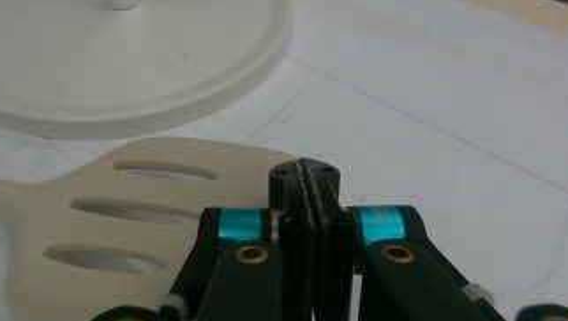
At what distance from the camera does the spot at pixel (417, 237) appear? 8.0 cm
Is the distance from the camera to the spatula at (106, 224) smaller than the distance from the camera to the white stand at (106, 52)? Yes
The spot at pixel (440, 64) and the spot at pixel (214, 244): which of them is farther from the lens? The spot at pixel (440, 64)
